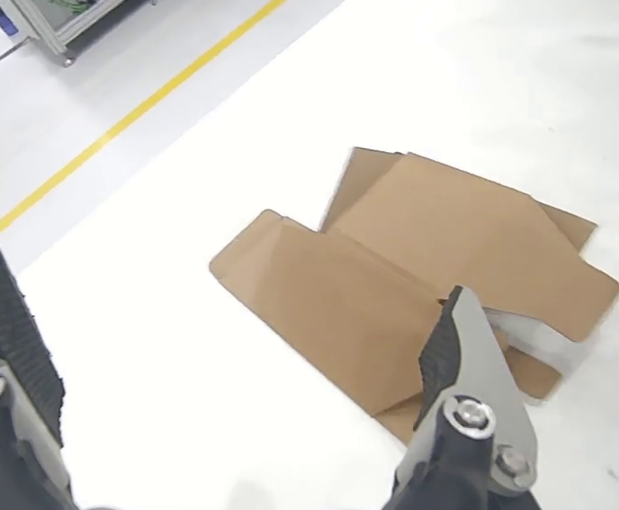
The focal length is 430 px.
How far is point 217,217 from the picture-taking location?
0.393 meters

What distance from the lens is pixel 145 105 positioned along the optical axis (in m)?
1.860

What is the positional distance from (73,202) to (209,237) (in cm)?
153.4

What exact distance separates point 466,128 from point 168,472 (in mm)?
341

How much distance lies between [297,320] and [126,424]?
15.1cm

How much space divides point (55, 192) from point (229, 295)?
1738 mm

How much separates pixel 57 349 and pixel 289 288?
233 mm

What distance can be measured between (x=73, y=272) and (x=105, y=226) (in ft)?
0.200

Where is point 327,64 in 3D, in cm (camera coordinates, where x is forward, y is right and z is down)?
(47.4, 1.9, -20.4)

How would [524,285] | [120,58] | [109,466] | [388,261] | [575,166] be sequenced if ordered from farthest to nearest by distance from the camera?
1. [120,58]
2. [575,166]
3. [109,466]
4. [388,261]
5. [524,285]

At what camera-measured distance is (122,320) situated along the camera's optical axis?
35.4 centimetres

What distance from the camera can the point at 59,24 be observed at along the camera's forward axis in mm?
2332

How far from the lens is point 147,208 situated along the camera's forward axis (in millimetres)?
427

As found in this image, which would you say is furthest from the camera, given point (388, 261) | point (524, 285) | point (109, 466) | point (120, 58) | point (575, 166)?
point (120, 58)

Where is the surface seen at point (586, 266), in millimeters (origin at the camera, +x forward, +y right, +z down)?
(224, 129, 6)

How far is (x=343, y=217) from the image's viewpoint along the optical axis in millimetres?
272

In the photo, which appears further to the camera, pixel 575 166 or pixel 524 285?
pixel 575 166

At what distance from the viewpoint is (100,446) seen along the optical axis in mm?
290

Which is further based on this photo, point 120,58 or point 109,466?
point 120,58

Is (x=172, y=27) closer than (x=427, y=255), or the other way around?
(x=427, y=255)

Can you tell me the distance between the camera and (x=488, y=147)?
0.351 metres

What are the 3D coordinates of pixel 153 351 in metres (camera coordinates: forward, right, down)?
(0.328, -0.124, 0.077)

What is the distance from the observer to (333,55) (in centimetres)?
48.0
